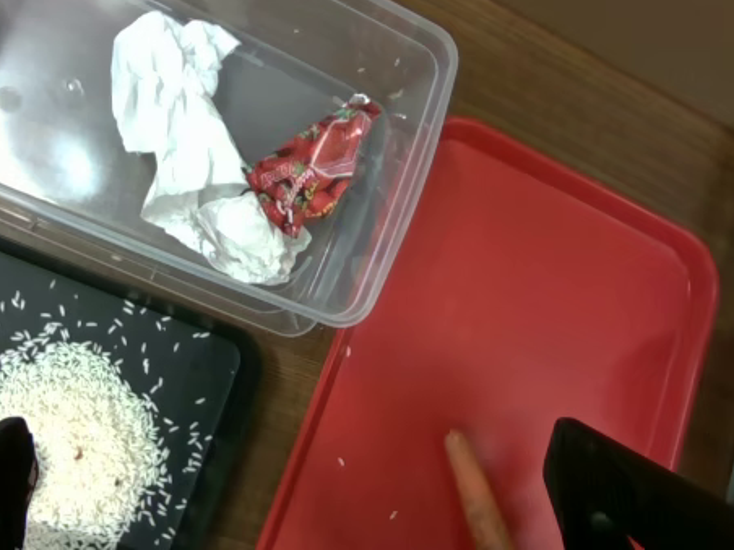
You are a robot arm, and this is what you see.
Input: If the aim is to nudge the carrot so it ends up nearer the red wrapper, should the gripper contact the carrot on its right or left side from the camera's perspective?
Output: right
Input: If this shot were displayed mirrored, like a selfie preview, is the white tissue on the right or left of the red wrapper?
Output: right
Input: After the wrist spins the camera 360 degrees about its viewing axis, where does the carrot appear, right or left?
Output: right
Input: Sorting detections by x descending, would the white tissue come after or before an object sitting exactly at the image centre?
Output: after
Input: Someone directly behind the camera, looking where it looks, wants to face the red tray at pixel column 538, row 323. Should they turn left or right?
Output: right
